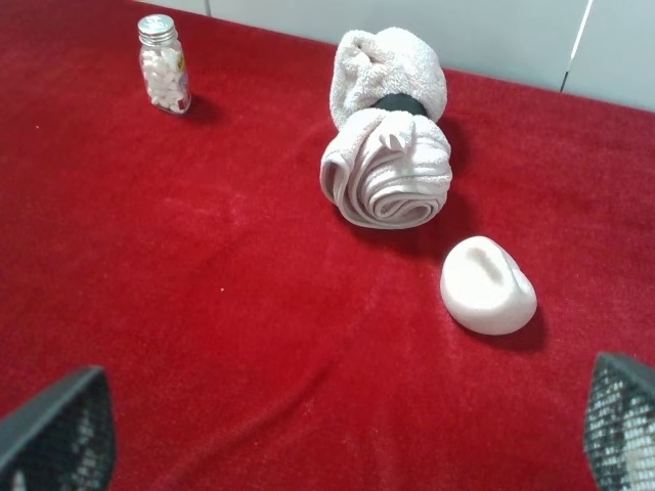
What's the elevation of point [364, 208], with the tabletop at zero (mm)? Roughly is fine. 25 mm.
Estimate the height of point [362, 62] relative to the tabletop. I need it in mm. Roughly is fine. 87 mm.
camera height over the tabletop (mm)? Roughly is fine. 378 mm.
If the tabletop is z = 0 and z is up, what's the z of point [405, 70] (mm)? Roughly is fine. 84 mm.
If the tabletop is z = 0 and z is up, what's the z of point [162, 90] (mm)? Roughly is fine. 24 mm.
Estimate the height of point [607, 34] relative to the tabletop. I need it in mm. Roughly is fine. 52 mm.
